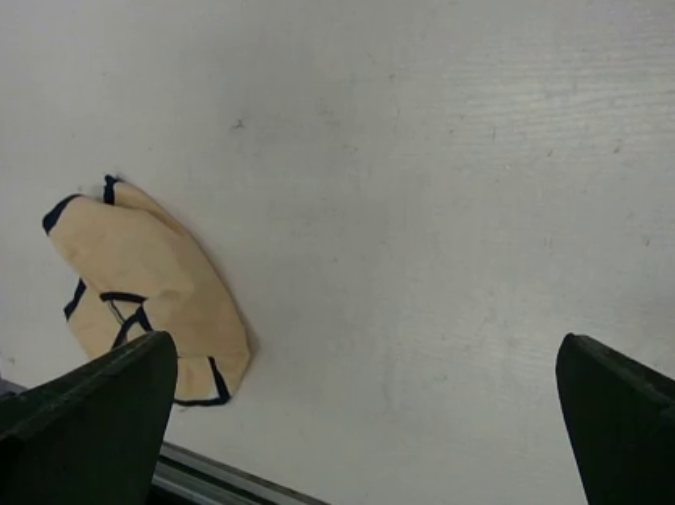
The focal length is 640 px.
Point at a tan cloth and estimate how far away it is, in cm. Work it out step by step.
Position in the image: (146, 271)
Opposite edges: (74, 197), (212, 404)
Apparent span = sqrt((212 - 74)**2 + (404 - 197)**2) = 249 px
Real span ~ 22.1 cm
Depth = focal length * real span / apparent span = 640 * 22.1 / 249 = 56.8 cm
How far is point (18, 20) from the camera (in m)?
0.64
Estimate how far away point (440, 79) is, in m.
0.39
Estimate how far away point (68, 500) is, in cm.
9.6
